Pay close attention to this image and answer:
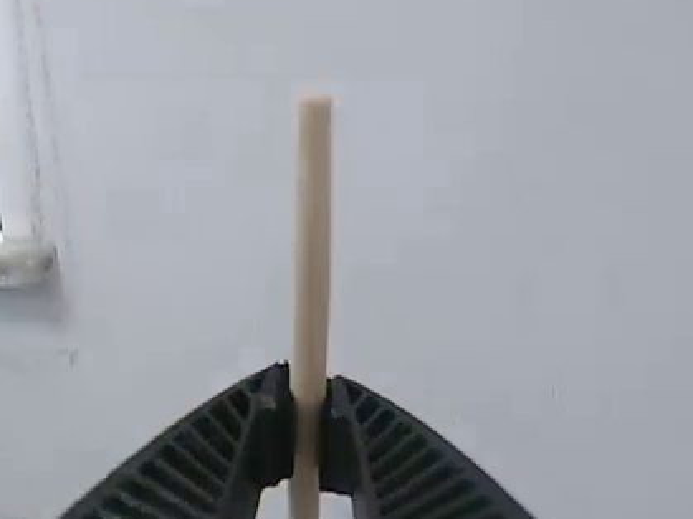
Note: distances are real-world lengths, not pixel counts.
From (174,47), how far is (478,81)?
218mm

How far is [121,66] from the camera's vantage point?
1.752ft

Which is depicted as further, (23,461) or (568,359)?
(23,461)

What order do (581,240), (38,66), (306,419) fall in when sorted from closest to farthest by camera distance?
(306,419) < (581,240) < (38,66)

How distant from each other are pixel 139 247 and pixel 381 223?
214 millimetres

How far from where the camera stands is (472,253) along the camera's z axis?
42.5 cm

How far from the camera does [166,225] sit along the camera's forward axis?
0.546 m

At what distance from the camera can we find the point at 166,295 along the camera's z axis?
565mm

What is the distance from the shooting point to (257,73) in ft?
1.532

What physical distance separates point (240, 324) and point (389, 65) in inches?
8.42

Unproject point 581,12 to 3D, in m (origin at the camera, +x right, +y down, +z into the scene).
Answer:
(0.115, -0.121, 0.366)

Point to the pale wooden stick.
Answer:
(311, 255)

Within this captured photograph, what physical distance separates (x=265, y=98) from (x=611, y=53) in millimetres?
207

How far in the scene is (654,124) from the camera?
1.187 feet

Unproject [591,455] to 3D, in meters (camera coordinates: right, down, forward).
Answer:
(0.133, 0.107, 0.416)

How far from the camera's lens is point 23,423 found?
2.253 feet

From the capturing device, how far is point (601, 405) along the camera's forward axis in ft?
1.338

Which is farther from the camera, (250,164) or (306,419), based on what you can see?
(250,164)
